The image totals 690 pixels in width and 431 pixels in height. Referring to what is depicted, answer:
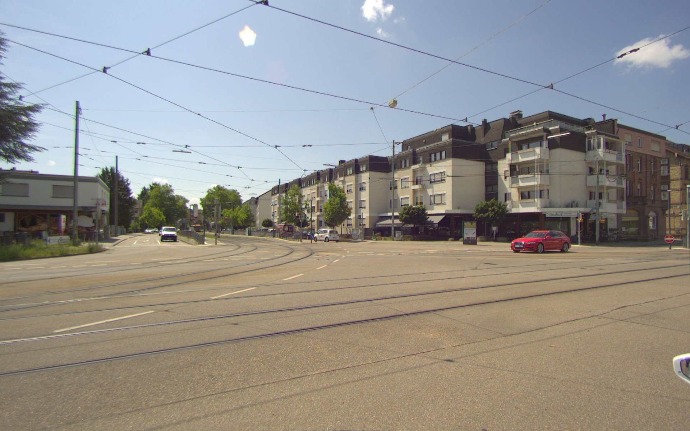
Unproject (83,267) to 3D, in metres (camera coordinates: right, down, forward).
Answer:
(-10.12, 1.81, 13.54)

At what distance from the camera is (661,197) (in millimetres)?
51077

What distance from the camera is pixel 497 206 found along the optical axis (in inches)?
1593

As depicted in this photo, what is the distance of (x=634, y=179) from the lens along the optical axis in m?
48.4

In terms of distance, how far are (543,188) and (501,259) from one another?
27.9m

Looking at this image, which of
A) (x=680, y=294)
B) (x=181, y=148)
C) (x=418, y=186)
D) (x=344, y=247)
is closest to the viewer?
(x=680, y=294)

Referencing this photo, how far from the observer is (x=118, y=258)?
17016 mm

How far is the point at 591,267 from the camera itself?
13.2 meters

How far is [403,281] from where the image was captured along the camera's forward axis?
31.9ft

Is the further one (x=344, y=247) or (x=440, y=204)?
(x=440, y=204)

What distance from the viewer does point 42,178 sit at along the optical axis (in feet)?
125

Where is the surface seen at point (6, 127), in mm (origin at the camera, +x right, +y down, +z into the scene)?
(-24175, -6149, 25060)

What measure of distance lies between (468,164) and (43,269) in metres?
43.9

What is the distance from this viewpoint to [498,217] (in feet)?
131

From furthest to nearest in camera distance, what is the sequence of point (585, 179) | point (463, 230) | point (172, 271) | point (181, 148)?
point (585, 179) → point (463, 230) → point (181, 148) → point (172, 271)

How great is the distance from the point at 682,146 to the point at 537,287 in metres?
70.3

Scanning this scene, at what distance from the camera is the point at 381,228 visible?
5522 centimetres

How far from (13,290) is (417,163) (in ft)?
148

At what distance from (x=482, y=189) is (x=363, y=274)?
40.9 metres

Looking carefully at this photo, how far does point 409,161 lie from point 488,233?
15525 mm

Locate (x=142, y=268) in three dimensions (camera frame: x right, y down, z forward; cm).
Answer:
(-754, 177, 1299)

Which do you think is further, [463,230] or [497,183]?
[497,183]

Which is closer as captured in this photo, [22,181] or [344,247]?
[344,247]
